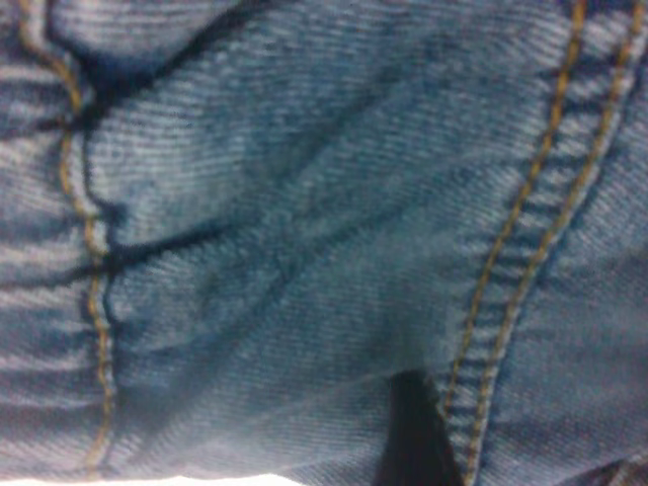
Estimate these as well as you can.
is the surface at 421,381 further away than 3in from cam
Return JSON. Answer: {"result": true}
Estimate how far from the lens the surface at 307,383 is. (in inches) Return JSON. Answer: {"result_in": 4.6}
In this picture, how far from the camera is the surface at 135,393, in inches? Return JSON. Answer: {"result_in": 4.6}
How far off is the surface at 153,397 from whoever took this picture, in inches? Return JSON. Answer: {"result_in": 4.6}
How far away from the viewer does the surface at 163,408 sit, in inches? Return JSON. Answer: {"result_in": 4.6}
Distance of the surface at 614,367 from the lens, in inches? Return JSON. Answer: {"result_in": 4.9}
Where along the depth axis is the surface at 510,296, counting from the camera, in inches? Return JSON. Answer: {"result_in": 4.5}
